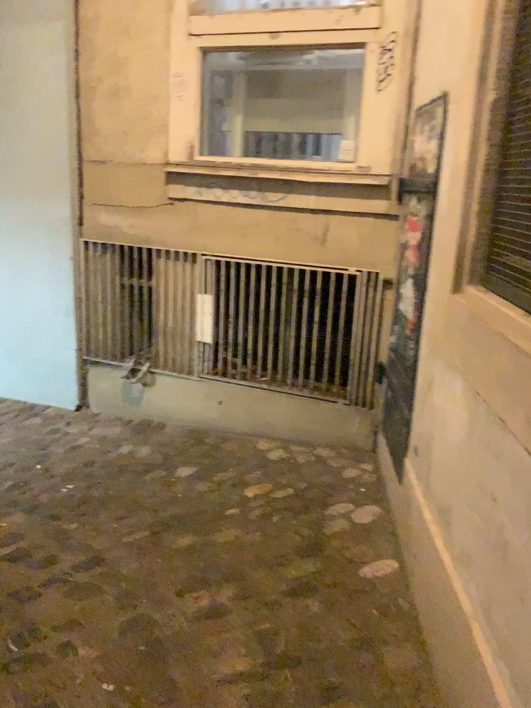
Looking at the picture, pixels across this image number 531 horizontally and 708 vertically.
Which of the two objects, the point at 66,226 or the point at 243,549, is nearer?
the point at 243,549

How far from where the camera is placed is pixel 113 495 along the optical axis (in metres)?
2.62

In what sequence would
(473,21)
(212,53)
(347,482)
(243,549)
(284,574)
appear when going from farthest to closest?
(212,53) > (347,482) > (243,549) > (284,574) > (473,21)

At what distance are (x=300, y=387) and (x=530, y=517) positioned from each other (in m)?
1.96

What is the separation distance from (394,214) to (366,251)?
0.63ft

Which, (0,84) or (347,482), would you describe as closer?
(347,482)

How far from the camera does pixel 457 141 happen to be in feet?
6.11

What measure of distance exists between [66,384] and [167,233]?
1.05 m

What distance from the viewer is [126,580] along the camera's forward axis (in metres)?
2.06

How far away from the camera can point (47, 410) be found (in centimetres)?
364

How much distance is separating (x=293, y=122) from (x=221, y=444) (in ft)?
4.86

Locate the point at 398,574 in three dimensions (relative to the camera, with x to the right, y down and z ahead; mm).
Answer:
(410, 680, 2068)

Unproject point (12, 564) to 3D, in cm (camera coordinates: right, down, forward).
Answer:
(-80, 67, 213)

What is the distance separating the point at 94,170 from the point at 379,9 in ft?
4.91

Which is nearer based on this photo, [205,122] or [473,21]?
[473,21]

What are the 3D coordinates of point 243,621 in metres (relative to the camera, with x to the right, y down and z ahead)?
(-0.06, 0.75, 1.88)

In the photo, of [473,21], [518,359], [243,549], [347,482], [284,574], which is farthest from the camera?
[347,482]

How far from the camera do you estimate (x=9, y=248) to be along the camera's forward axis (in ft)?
11.7

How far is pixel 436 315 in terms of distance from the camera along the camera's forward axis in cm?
196

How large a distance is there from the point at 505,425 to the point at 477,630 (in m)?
0.43

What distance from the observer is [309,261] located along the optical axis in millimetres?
2831

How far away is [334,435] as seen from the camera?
300 cm

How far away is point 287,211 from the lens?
2.83m
